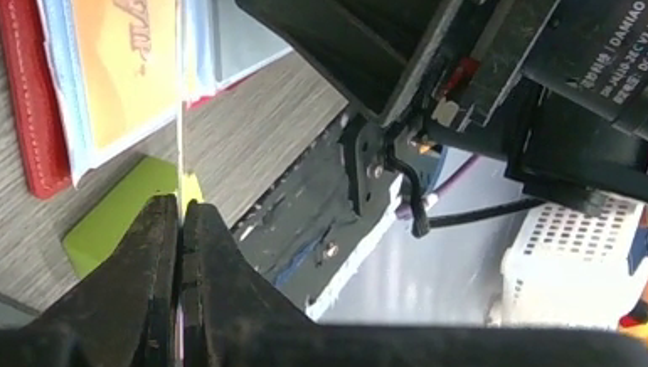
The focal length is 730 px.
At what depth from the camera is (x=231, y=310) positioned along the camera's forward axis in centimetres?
8.9

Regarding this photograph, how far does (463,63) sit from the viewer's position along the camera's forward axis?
0.25 meters

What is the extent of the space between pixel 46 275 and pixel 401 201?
31.9 centimetres

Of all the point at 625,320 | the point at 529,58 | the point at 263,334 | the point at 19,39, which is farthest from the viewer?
the point at 625,320

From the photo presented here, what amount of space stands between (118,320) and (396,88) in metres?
0.17

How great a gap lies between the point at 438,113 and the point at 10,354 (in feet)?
0.73

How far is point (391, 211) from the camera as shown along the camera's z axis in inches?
20.49

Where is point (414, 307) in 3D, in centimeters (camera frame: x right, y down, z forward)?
(7.3, 10.4, 65.1)

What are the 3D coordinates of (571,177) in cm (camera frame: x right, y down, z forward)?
(13.0, -0.4, 42.2)

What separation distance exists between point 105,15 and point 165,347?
0.17 metres

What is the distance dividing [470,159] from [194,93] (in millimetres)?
335

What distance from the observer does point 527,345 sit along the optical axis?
37 mm

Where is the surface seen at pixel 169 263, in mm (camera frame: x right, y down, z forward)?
(-23, 12, 105)

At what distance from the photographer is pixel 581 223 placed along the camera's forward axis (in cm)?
83.8

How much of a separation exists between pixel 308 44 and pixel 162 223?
0.16 meters

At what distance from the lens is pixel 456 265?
72.5 cm

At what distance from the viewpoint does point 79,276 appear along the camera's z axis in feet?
0.86

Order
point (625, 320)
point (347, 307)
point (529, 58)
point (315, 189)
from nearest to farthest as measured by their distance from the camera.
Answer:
1. point (529, 58)
2. point (315, 189)
3. point (347, 307)
4. point (625, 320)

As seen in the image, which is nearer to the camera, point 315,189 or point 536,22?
point 536,22

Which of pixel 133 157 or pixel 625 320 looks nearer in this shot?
pixel 133 157

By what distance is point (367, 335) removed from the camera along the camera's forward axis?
36 mm

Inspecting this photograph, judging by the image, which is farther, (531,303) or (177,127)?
(531,303)

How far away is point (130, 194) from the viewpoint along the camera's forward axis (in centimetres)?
26.5
